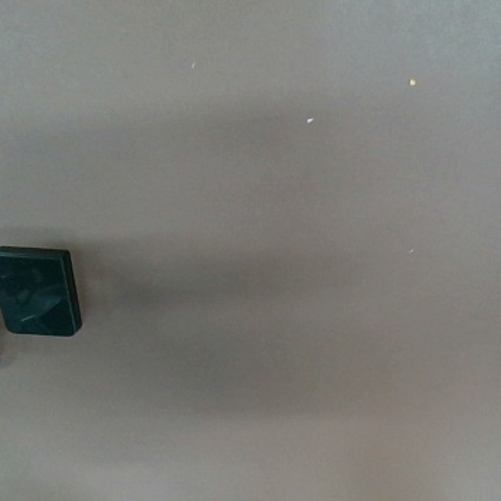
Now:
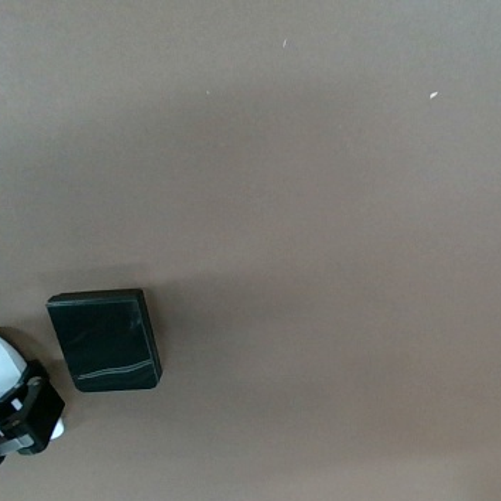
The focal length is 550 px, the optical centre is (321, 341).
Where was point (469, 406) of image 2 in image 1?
[341, 382]
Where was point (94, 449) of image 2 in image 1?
[23, 386]
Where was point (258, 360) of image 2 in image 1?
[164, 321]
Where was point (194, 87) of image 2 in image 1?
[117, 88]
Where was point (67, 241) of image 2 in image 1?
[9, 202]
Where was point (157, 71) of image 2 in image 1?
[88, 72]
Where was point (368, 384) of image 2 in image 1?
[256, 352]
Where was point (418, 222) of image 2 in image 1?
[297, 218]
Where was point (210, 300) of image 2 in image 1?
[125, 266]
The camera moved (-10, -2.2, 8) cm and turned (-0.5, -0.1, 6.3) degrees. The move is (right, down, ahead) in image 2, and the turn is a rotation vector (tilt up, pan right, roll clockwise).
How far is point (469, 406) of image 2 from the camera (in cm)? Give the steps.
In image 1: (341, 382)
Lens distortion: small
With the camera's turn undone = (341, 382) rotated by (0.5, 0.1, -6.3) degrees = (346, 375)
Shift in x = 346 - 469 = -123 px
Pixels from centre = 346 - 321 = 25 px
Depth = (focal length · move right - pixels from centre · move ahead) / shift = (550 · (-10) - 25 · 8) / (-123) = (-5500 - 200) / (-123) = -5700 / (-123) = 46.3 cm
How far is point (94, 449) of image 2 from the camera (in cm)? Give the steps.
In image 1: (23, 386)
Lens distortion: small
With the camera's turn undone = (23, 386) rotated by (0.5, 0.1, -6.3) degrees = (31, 413)
Shift in x = 31 - 94 = -63 px
Pixels from centre = 31 - 321 = -290 px
Depth = (focal length · move right - pixels from centre · move ahead) / shift = (550 · (-10) - (-290) · 8) / (-63) = (-5500 - (-2320)) / (-63) = -3180 / (-63) = 50.5 cm
